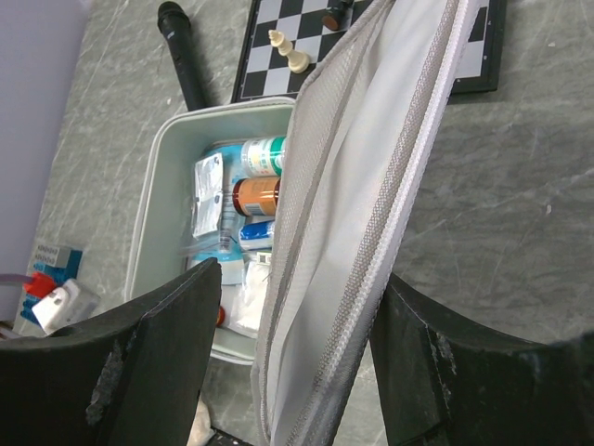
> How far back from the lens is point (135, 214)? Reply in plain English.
Point (135, 214) sits about 57.3 cm away.
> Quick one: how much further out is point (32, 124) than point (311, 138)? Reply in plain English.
46.5 cm farther.
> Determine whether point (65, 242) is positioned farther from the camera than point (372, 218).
yes
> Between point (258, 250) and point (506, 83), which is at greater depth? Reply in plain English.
Point (258, 250) is the more distant one.
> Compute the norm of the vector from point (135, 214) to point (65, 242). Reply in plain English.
It's about 19.4 cm.
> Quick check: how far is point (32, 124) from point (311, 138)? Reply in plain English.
Looks like 74.3 cm.
